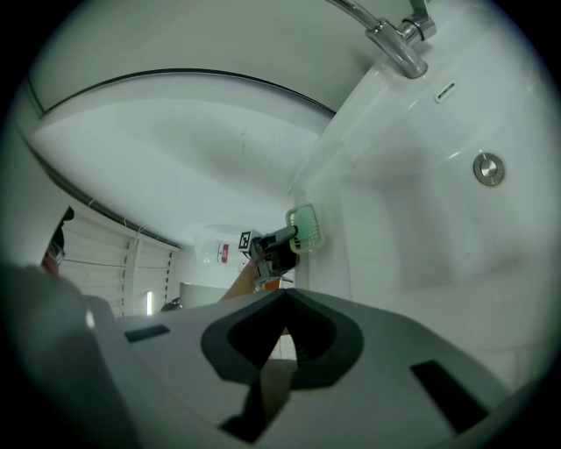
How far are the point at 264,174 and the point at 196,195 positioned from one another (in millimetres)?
421

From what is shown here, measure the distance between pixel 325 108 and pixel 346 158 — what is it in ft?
0.738

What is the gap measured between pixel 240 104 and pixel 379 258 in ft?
1.547

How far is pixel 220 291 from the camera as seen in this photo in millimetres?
3399

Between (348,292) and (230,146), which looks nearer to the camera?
(348,292)

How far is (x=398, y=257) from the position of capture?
226 millimetres

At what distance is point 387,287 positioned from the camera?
0.712 feet

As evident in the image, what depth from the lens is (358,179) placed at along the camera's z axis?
0.937 ft

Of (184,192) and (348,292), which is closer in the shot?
(348,292)

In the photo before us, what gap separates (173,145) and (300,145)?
410 millimetres

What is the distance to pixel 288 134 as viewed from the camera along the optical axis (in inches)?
12.39

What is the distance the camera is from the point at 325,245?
0.341 meters

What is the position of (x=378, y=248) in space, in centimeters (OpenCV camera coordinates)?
(20.8, 5.5, 25.4)

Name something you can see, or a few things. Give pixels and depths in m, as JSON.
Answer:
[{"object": "dish", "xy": [305, 227], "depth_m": 0.321}]

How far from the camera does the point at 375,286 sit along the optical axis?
0.230 meters

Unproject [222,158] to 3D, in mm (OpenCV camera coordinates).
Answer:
(-205, -218, 396)

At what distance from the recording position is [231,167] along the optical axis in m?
0.443

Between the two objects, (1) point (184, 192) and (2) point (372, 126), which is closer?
(2) point (372, 126)
